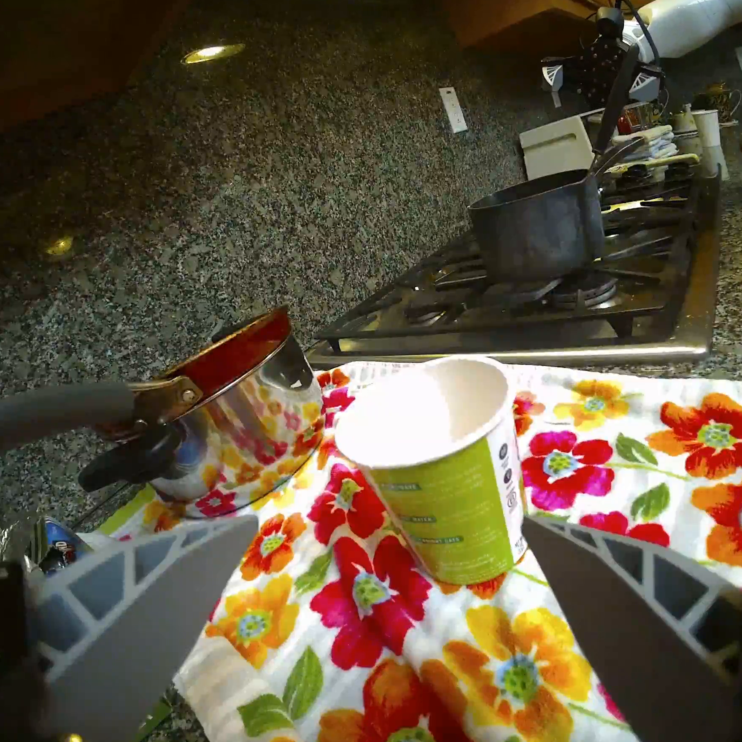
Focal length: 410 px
(1) I need the width of the cup.
Solution: 6.7 cm
(2) longest dimension the cup
Solution: around 11.4 cm
